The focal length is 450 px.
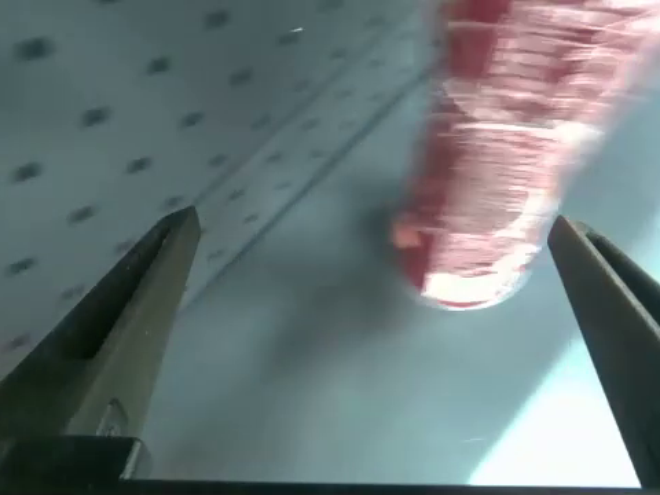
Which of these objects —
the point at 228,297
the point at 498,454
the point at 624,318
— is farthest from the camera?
the point at 228,297

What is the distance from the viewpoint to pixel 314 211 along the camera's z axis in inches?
9.66

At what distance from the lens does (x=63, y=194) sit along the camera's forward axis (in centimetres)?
14.1

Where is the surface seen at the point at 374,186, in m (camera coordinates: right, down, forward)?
(0.025, -0.034, 0.248)

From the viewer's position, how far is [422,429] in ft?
0.637

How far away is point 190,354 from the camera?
0.219m

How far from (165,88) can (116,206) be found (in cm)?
4.5

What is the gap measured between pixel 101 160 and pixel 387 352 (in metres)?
0.142

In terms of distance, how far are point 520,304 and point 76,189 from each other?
189 millimetres

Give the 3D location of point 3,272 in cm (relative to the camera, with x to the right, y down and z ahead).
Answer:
(-10.1, 0.8, 14.1)

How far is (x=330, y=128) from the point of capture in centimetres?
23.4

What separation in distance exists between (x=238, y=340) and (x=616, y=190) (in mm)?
209

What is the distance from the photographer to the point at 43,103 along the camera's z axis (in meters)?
0.121

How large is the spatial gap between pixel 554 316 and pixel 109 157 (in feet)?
0.644

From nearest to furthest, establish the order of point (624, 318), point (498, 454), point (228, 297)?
point (624, 318)
point (498, 454)
point (228, 297)

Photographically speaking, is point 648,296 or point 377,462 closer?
point 648,296

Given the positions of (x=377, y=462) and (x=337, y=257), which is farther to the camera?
(x=337, y=257)

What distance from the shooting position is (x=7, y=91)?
11.3 cm

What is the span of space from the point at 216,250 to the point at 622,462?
19.9cm

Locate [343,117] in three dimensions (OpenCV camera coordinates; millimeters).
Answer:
(7, -68, 235)

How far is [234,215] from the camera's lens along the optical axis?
214 millimetres

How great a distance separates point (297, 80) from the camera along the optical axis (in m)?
0.192

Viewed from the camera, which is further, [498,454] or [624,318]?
[498,454]
